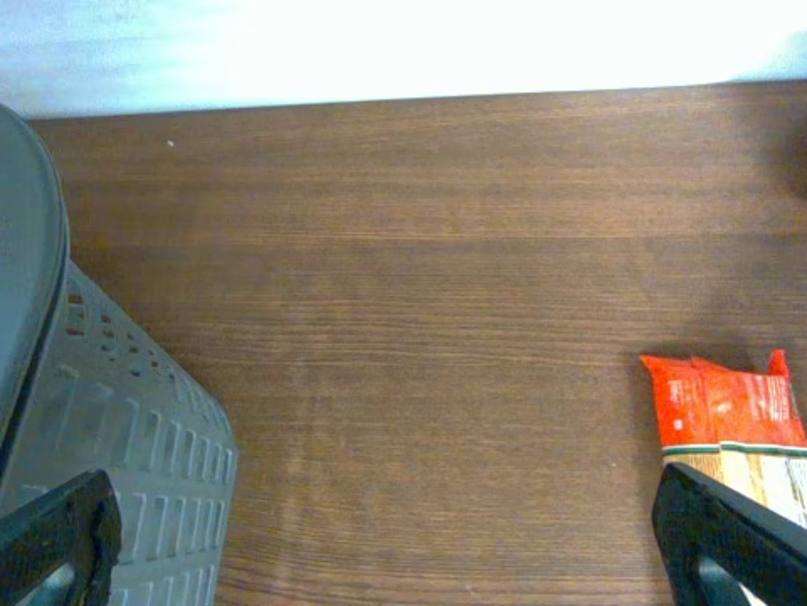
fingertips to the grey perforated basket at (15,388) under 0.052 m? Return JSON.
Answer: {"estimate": false}
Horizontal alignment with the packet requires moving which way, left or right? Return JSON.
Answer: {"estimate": "right"}
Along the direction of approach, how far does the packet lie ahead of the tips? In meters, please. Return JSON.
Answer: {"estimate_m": 0.205}
